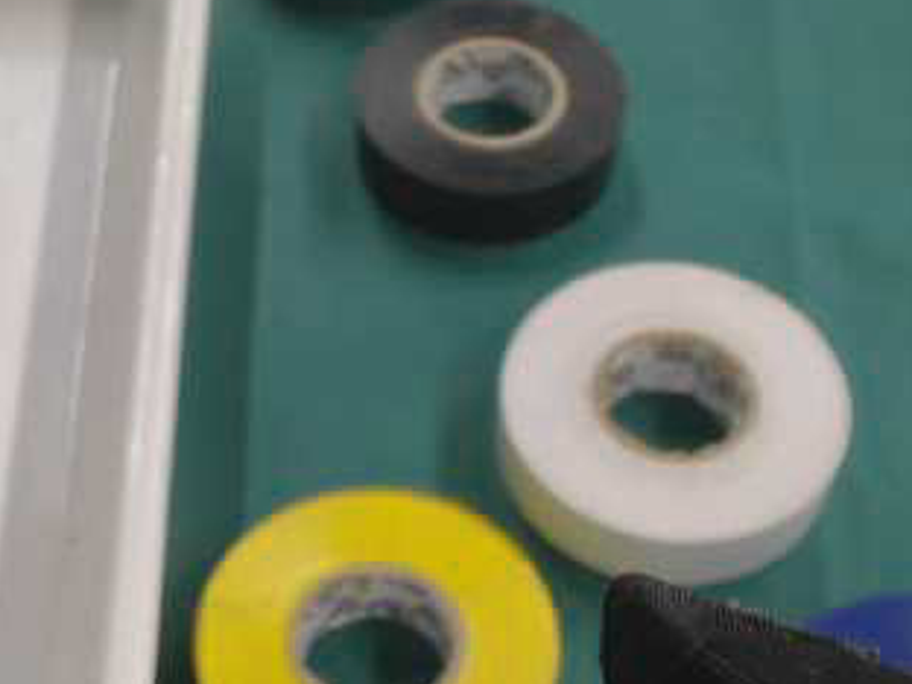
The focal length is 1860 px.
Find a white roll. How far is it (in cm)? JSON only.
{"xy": [711, 515], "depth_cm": 39.5}
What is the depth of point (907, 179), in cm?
46.8
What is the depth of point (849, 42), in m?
0.494
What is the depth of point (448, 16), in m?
0.479
